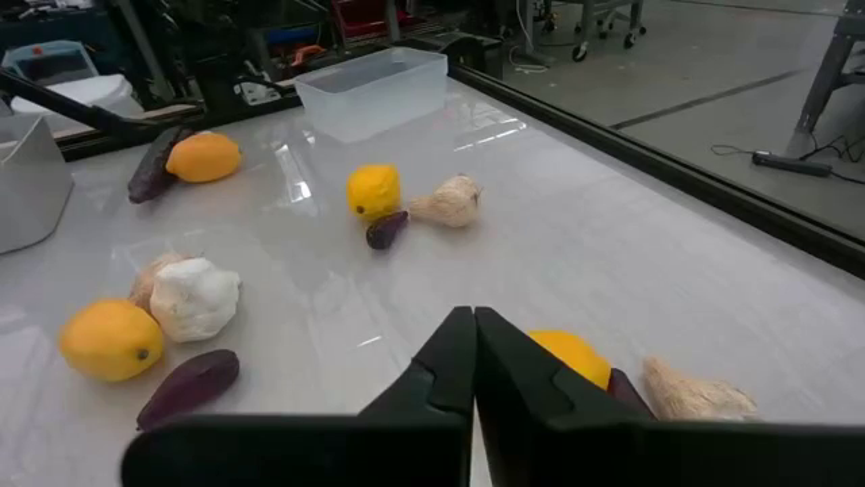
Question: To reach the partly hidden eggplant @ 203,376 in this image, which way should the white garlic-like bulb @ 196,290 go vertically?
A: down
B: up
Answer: A

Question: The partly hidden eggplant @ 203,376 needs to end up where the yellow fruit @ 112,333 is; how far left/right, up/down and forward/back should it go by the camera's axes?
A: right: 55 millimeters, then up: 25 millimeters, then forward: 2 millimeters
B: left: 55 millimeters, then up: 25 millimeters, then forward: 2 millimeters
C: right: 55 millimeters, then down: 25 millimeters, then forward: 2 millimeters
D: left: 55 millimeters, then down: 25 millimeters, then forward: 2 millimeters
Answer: B

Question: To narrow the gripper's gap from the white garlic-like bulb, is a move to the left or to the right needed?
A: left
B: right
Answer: A

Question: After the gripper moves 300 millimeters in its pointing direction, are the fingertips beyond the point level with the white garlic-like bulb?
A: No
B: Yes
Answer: B

